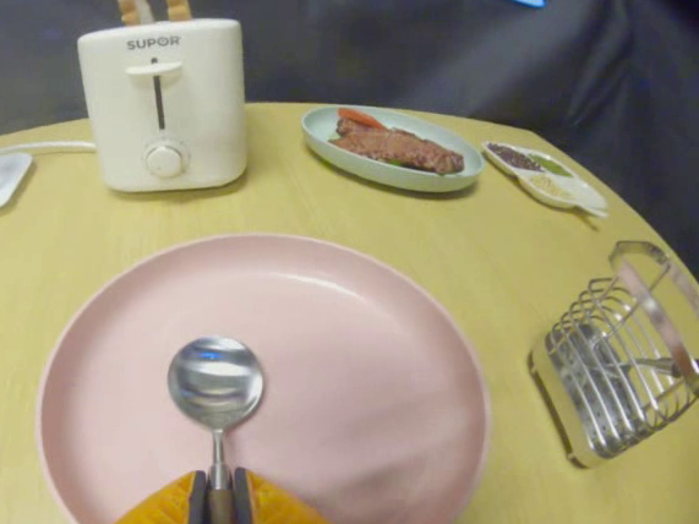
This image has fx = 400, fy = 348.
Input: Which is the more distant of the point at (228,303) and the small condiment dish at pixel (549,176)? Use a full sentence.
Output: Between the small condiment dish at pixel (549,176) and the point at (228,303), the one that lies farther from the camera is the small condiment dish at pixel (549,176).
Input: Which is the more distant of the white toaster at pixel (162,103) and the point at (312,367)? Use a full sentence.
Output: Between the point at (312,367) and the white toaster at pixel (162,103), the one that lies farther from the camera is the white toaster at pixel (162,103).
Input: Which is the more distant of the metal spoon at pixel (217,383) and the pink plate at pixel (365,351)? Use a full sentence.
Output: Between the pink plate at pixel (365,351) and the metal spoon at pixel (217,383), the one that lies farther from the camera is the pink plate.
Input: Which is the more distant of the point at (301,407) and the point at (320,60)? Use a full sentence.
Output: Between the point at (320,60) and the point at (301,407), the one that lies farther from the camera is the point at (320,60).
